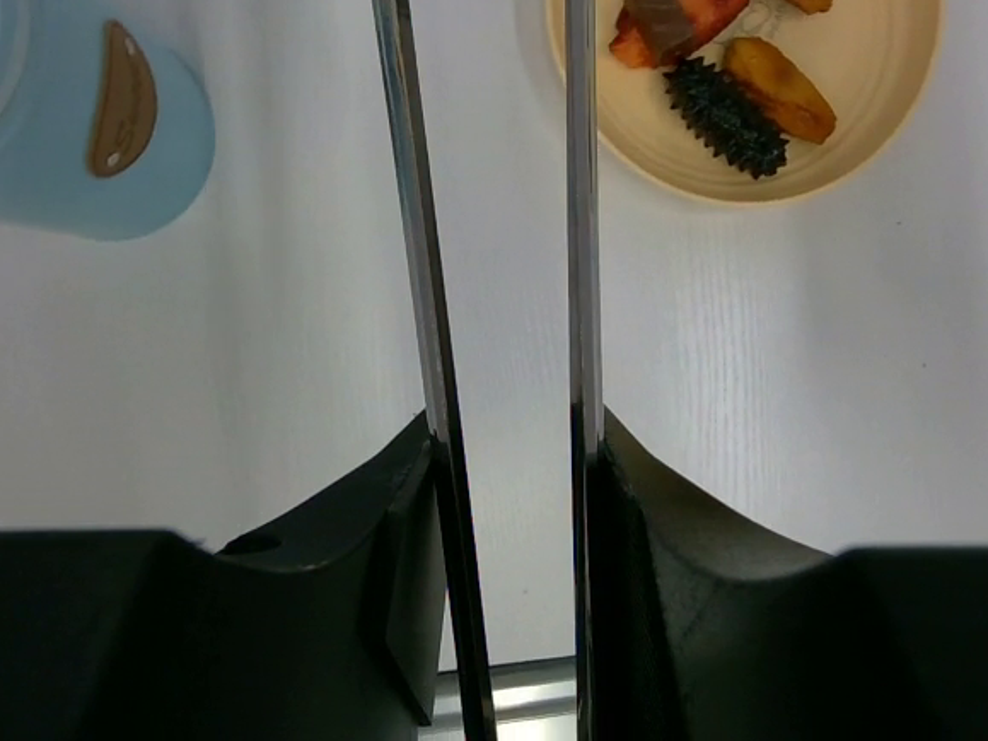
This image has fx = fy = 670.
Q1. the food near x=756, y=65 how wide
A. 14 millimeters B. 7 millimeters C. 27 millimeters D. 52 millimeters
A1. C

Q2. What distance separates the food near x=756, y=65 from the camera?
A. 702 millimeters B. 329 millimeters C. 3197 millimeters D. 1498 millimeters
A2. B

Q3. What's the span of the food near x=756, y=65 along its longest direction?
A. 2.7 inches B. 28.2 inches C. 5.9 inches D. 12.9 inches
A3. A

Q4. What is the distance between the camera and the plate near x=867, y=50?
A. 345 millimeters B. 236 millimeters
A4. A

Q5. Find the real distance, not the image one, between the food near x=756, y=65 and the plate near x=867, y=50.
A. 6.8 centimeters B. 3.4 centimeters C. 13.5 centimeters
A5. A

